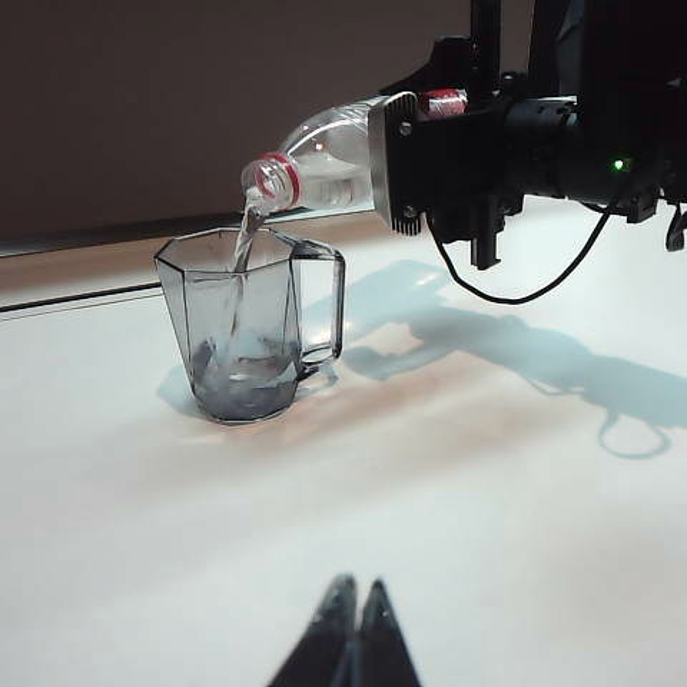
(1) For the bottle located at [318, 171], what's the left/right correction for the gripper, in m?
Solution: Best guess: 0.056 m to the left.
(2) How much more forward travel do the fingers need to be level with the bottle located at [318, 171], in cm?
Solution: 31.9 cm in the pointing direction.
